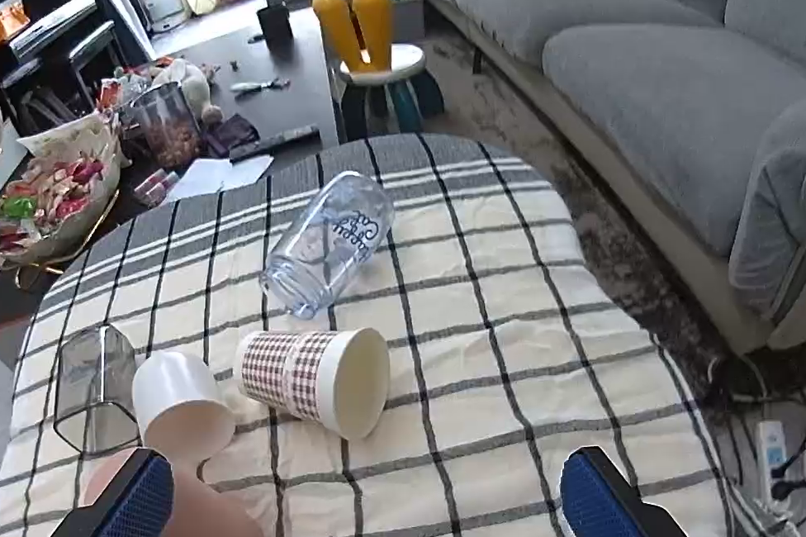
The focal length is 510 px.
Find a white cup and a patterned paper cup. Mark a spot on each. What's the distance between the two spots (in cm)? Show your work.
White cup: pixel (182, 417), depth ≈ 31.6 cm
Patterned paper cup: pixel (324, 377), depth ≈ 29.8 cm
Gap in the image plane ≈ 10.2 cm
Depth gap = 31.6 - 29.8 = 1.8 cm
Straight-line distance = √(gap in the image plane² + depth gap²) = √(10.2² + 1.8²) = 10.4 cm
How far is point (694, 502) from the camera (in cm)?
25.0
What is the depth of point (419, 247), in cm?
44.6
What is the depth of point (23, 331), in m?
0.70
